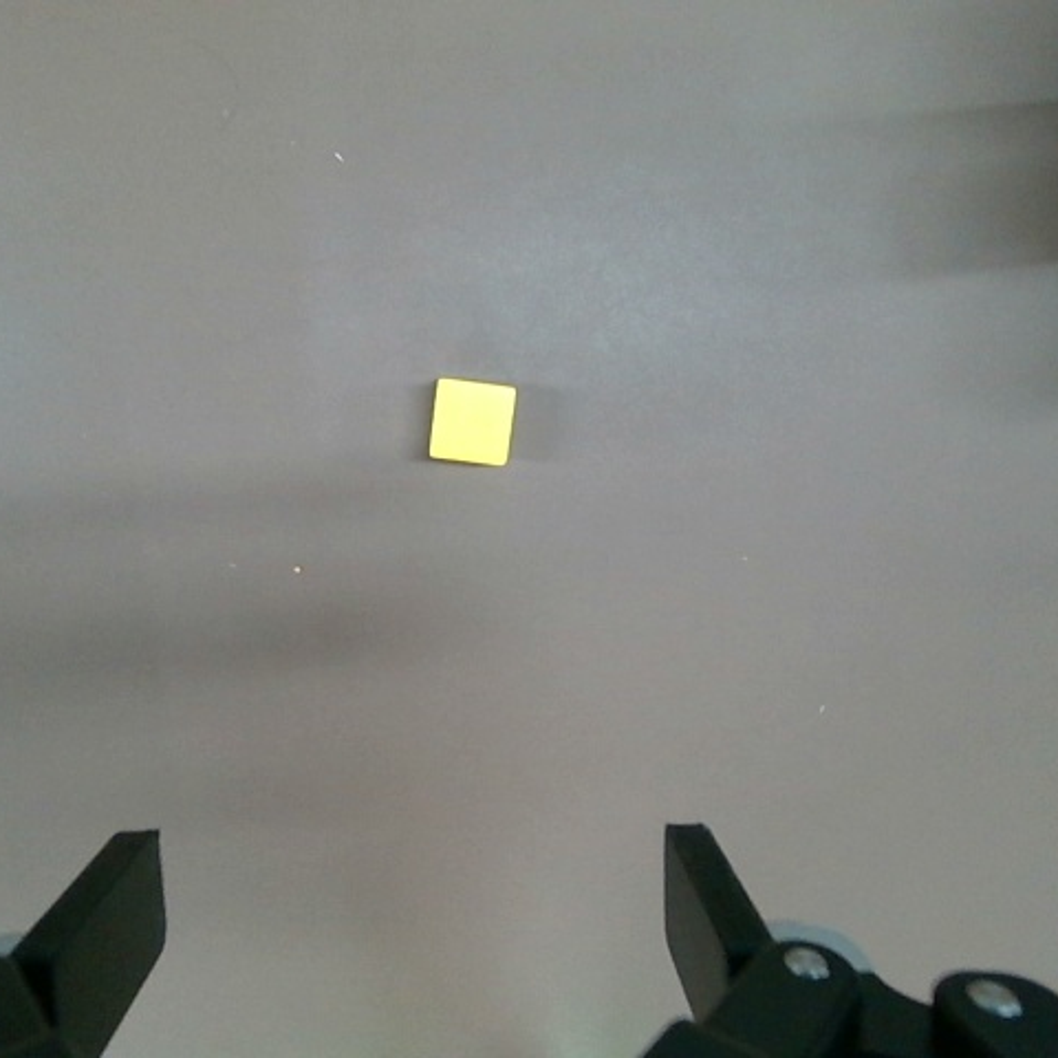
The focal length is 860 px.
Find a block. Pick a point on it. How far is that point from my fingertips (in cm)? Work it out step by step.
Where the fingertips would meet: at (414, 843), depth ~ 16.4 cm
Block: at (472, 419), depth ~ 54.1 cm
Forward = object depth - fingertip depth = 54.1 - 16.4 = 37.7 cm
Right of the fingertips ~ 1.2 cm
Down from the fingertips ~ -13.1 cm
Straight-line distance = sqrt(forward**2 + right**2 + down**2) = sqrt(37.7**2 + 1.2**2 + (-13.1)**2) = 39.9 cm
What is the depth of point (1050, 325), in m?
0.566
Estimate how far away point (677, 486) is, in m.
0.586
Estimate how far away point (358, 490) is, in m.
0.585
